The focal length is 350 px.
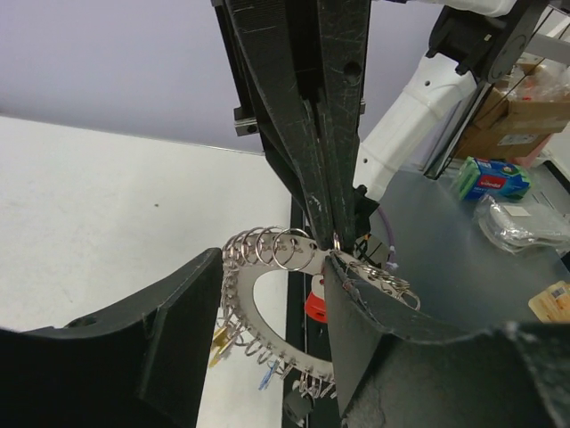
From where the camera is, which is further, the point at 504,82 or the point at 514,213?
the point at 504,82

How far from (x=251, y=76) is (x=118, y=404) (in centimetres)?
13.0

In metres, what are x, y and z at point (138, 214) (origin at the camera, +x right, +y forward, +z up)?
(-0.242, 0.584, 0.006)

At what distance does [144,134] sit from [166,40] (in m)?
0.221

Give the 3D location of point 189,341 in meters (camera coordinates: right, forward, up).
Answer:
(-0.027, 0.100, -0.036)

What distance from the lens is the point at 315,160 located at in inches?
6.26

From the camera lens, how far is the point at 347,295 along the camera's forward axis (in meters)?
0.095

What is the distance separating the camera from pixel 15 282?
467 mm

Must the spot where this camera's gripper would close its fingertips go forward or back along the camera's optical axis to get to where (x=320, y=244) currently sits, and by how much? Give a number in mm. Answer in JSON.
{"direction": "forward", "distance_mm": 21}

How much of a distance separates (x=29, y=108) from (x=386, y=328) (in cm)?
92.6

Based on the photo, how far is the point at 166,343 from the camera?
8.1 cm

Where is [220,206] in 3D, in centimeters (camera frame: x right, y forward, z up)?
(-11.2, 62.9, 2.1)

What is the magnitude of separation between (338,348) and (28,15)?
812 mm

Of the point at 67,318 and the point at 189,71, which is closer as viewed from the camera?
the point at 67,318

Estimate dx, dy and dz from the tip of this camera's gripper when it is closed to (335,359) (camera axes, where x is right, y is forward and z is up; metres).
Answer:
(0.021, -0.041, -0.027)

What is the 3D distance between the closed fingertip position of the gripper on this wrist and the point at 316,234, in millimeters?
30

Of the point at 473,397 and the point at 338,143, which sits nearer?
the point at 473,397

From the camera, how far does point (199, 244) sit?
560mm

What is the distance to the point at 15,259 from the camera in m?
0.491

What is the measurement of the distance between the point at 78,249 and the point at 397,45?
65.0cm

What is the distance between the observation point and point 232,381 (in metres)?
0.422

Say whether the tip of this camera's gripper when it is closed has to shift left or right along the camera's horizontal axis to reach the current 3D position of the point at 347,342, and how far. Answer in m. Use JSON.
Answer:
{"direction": "right", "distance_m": 0.021}

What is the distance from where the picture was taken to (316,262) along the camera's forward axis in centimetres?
18.2

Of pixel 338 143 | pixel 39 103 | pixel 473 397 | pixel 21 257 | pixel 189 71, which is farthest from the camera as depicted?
pixel 39 103

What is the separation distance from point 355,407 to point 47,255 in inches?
21.81

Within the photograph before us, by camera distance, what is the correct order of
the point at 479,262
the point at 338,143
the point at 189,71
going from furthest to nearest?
the point at 189,71, the point at 479,262, the point at 338,143

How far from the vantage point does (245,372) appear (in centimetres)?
43.2
